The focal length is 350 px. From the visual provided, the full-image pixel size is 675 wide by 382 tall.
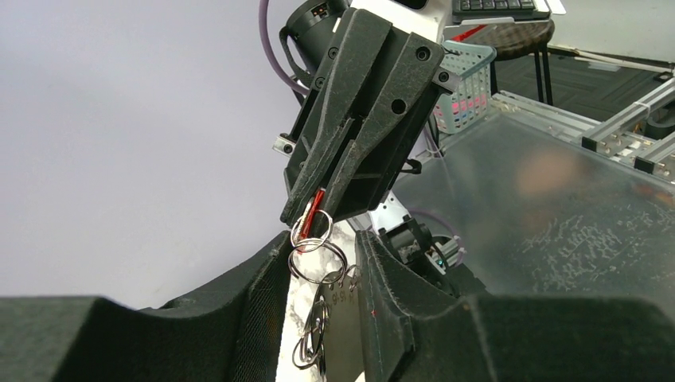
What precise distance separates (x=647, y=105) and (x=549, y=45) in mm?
2020

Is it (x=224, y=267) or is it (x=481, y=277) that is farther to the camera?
(x=224, y=267)

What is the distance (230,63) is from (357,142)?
59.4 cm

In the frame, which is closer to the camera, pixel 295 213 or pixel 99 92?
pixel 295 213

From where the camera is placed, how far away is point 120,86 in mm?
608

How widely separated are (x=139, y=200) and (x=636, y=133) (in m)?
1.047

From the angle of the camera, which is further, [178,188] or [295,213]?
[178,188]

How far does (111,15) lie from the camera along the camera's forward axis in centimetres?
55.7

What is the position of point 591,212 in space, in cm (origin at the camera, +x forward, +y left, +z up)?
(62.5, -46.0, -3.0)

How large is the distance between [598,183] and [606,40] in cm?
200.8

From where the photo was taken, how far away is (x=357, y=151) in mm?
157

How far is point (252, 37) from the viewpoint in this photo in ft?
2.154

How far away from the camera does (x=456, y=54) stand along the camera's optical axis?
3.032 ft

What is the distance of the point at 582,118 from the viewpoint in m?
0.794

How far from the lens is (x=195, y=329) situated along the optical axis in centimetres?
4.7

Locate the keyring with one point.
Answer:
(317, 258)

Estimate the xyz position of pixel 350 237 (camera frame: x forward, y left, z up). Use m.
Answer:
(0.814, -0.024, -0.099)

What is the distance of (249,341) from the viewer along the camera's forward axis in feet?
0.240
